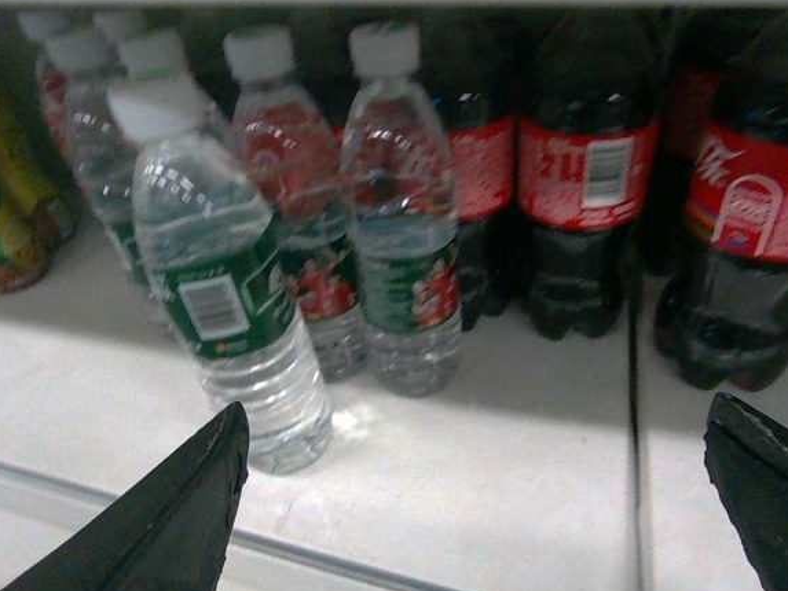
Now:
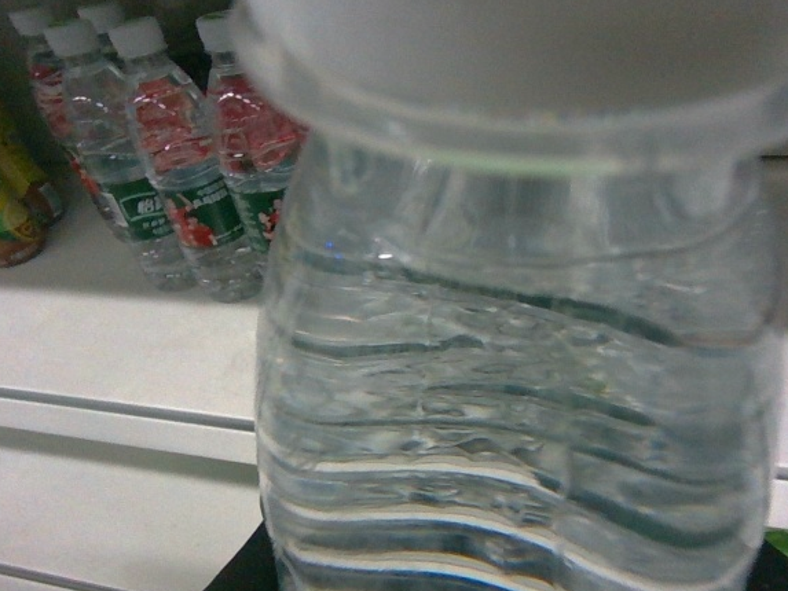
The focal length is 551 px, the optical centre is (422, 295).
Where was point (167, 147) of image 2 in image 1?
hidden
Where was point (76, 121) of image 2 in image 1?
[76, 144]
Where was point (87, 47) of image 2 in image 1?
[96, 59]
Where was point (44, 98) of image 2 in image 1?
[49, 112]
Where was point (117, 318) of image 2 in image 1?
[114, 371]
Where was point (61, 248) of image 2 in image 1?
[64, 275]
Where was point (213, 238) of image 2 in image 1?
hidden
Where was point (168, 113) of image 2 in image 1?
hidden
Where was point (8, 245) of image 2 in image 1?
[5, 271]
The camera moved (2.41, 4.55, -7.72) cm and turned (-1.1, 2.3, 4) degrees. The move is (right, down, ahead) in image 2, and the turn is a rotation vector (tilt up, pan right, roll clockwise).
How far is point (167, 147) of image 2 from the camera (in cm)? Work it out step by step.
Match in image 1: hidden, so can't triangulate
Depth by eye: about 38.2 cm
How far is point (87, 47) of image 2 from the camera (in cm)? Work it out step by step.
Match in image 1: (96, 59)
Lens distortion: small
With the camera's turn undone = (96, 59) rotated by (1.1, -2.3, -4) degrees = (46, 65)
Shift in x = 46 - 87 = -41 px
Pixels from centre = 46 - 422 = -376 px
Depth = (focal length * move right - pixels from centre * move ahead) / shift = (551 * 2.41 - (-376) * (-7.72)) / (-41) = (1327.91 - 2902.72) / (-41) = -1574.81 / (-41) = 38.4 cm
